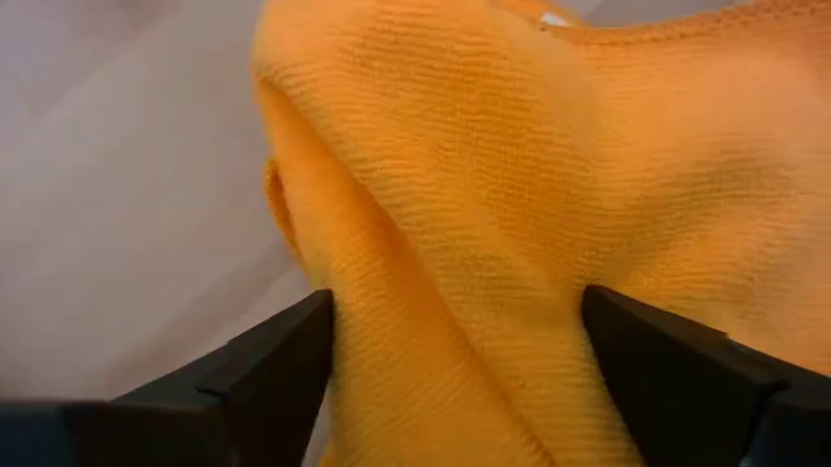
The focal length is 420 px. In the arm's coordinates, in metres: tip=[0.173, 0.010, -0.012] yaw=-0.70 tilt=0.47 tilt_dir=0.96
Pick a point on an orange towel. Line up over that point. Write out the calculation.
Orange towel: at (429, 363)
Where the gripper would land: (457, 311)
Offset right in the picture ≈ -0.007 m
Offset up in the picture ≈ -0.014 m
Picture right, in the arm's axes = (cos(yaw), sin(yaw)) = (cos(-0.70), sin(-0.70)) = (0.765, -0.644)
Picture up, in the arm's axes = (-sin(yaw), cos(yaw)) = (0.644, 0.765)
Move = offset right * picture right + offset up * picture up = -0.007 * (0.765, -0.644) + (-0.014) * (0.644, 0.765) = (-0.014, -0.006) m
Target = tip + move = (0.173, 0.010) + (-0.014, -0.006) = (0.159, 0.004) m
Length of the move = sqrt((-0.014)^2 + (-0.006)^2) = 0.015 m
Lined up before moving (within 0.02 m)? 0.015 < 0.02, so yes
